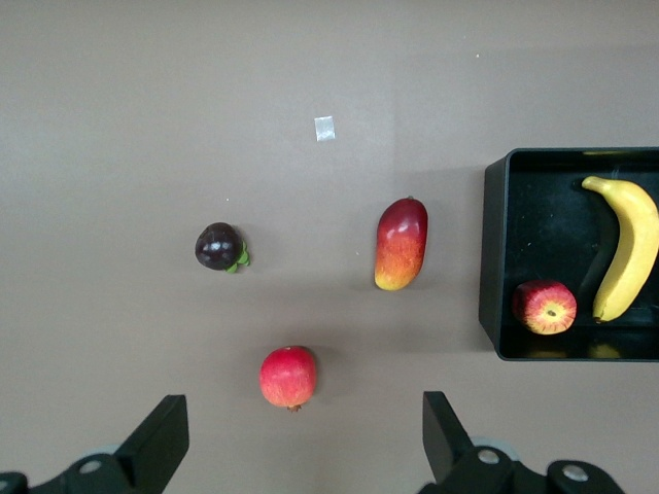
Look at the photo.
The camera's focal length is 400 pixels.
**Question:** Right or left: which way to slide the gripper toward the plain red pomegranate at [286, 376]?
1. left 2. right
**Answer:** 1

**Question:** Is the small dark purple fruit at [220, 249] less than 50 centimeters from the gripper's fingertips?
1. No 2. Yes
**Answer:** 2

**Question:** Is the apple at [543, 303] located on the left relative to the gripper in this image?
1. No 2. Yes
**Answer:** 1

**Question:** How far away is the dark-red-and-yellow mango at [404, 220] from the hand's fingertips?
1. 22.9 centimeters 2. 35.3 centimeters
**Answer:** 2

**Question:** would 63 centimeters of forward travel leave the gripper short of the apple at [543, 303]
1. Yes 2. No
**Answer:** 2

